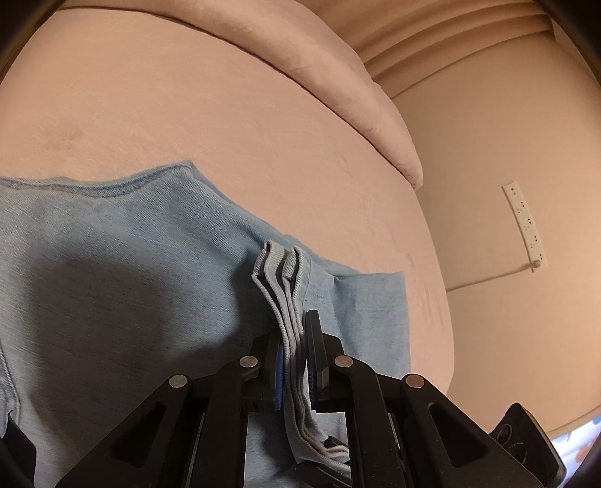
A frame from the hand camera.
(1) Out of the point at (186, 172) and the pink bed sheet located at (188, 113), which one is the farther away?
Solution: pink bed sheet located at (188, 113)
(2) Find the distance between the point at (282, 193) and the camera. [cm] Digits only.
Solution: 20.6
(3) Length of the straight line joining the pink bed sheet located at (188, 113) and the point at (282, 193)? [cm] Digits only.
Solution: 11.5
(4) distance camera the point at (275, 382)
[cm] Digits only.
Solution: 6.9
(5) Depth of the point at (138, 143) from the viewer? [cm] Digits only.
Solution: 11.6
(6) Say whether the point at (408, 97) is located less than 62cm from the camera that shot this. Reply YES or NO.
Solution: NO
